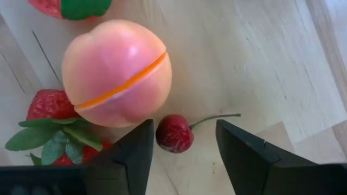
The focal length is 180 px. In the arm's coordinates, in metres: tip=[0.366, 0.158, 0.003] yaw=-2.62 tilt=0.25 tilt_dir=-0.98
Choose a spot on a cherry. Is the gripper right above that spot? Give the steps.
Cherry: pixel (174, 132)
Spot straight below the gripper: (189, 126)
Error right in the picture ≈ -0.009 m
Error up in the picture ≈ -0.002 m
Picture right, in the arm's axes = (cos(yaw), sin(yaw)) = (cos(-2.62), sin(-2.62)) = (-0.867, -0.498)
Picture up, in the arm's axes = (-sin(yaw), cos(yaw)) = (0.498, -0.867)
Move = error right × picture right + error up × picture up = -0.009 × (-0.867, -0.498) + (-0.002) × (0.498, -0.867) = (0.007, 0.006) m
Goal = tip + move = (0.366, 0.158) + (0.007, 0.006) = (0.373, 0.164) m
Distance to move = √(0.007² + 0.006²) = 0.009 m
Lined up (within 0.02 m)? 0.009 < 0.02, so yes
